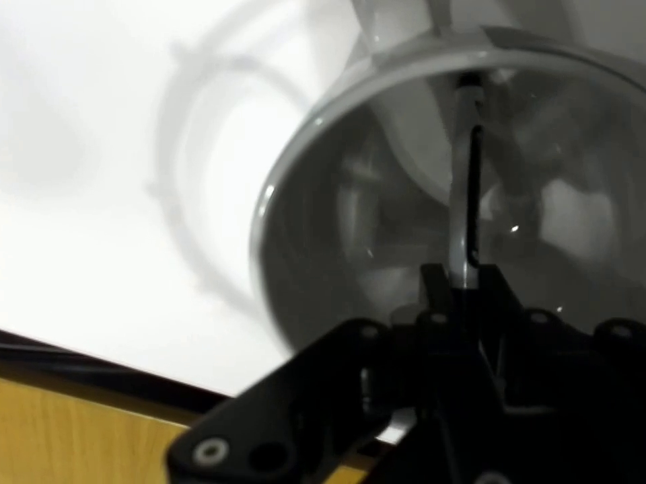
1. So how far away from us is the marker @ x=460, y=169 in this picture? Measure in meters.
It's about 0.151 meters away.
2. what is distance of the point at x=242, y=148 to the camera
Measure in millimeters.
It's 208 millimeters away.
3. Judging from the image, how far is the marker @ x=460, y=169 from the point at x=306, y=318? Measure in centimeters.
~6.6 centimeters
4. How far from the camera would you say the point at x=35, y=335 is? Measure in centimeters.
It's 27.8 centimeters away.
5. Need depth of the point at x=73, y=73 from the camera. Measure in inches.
About 8.0 inches from the camera.
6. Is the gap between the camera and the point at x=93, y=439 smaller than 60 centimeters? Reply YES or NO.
YES
